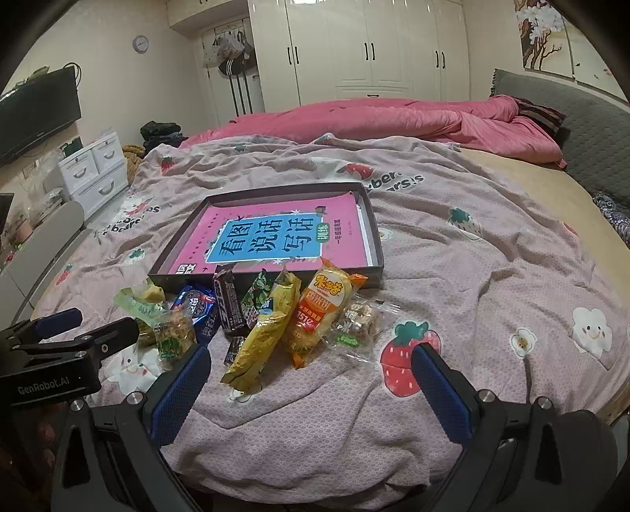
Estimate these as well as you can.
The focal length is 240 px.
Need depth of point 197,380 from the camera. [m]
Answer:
0.088
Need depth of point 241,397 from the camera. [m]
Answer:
0.186
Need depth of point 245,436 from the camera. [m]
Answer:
0.165
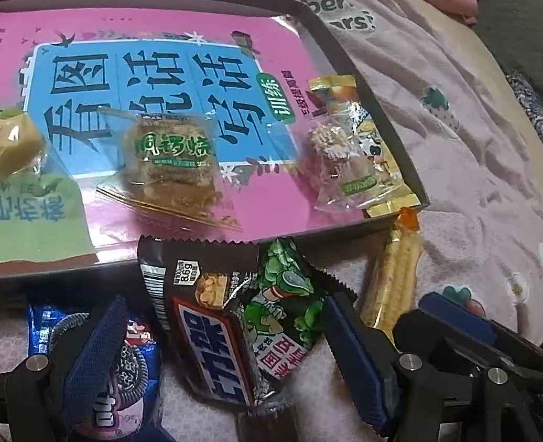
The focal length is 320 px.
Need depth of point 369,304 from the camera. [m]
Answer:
0.153
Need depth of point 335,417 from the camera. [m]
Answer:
0.147
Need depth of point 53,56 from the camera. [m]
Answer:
0.156
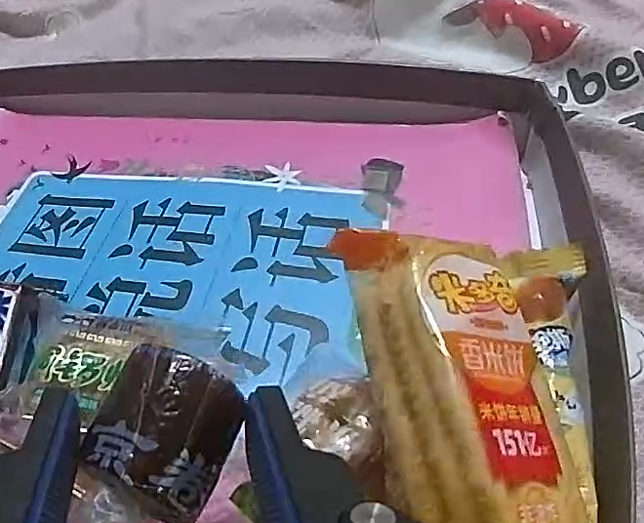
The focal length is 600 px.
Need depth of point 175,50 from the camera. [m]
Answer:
0.344
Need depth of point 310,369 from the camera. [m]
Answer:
0.186
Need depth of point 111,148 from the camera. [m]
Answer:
0.276
